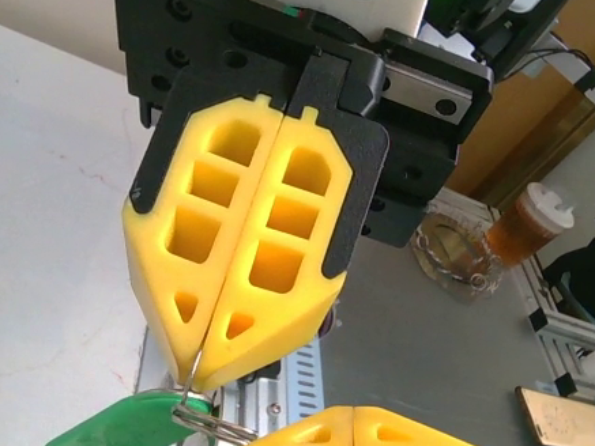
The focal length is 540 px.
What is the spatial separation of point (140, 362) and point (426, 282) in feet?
1.33

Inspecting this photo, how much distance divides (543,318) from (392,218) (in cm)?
69.4

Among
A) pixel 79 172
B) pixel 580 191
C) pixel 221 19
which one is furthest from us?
pixel 580 191

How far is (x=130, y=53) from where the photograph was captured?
153mm

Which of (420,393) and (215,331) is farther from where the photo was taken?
(420,393)

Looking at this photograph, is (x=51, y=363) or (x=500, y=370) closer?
(x=51, y=363)

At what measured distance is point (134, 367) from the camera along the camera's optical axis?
0.45 m

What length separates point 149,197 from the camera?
11.7 centimetres

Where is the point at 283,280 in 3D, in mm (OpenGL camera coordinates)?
(-3, -13, -123)

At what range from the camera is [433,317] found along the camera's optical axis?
0.68m

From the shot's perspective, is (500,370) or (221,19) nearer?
(221,19)

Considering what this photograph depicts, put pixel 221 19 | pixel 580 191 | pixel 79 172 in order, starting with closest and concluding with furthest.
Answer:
1. pixel 221 19
2. pixel 79 172
3. pixel 580 191

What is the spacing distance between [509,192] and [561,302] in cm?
79.4

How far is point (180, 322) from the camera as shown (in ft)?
0.37

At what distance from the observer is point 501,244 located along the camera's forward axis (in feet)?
2.73

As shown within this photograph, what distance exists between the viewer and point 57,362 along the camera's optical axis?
0.42 m

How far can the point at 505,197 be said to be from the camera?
44.81 inches

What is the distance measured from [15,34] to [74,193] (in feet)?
0.82

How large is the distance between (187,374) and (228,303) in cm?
1.7

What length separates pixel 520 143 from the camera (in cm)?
110.6

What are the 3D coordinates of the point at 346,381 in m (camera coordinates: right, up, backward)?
(0.050, -0.162, -0.541)

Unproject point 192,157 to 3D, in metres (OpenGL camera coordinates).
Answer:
(-0.023, 0.014, -0.120)
